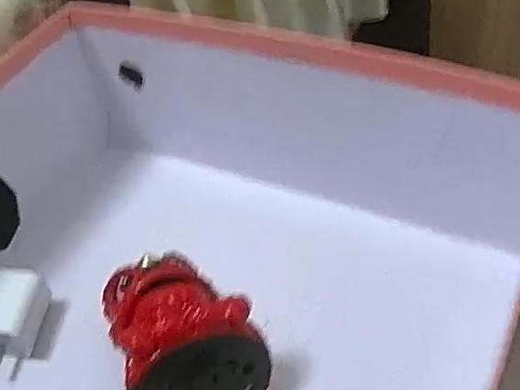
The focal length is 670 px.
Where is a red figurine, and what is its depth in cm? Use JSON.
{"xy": [185, 339], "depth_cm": 29.2}
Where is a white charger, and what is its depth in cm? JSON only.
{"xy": [7, 331], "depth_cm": 37.0}
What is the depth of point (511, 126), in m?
0.31
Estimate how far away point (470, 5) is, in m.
0.92
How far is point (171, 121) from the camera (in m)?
0.45
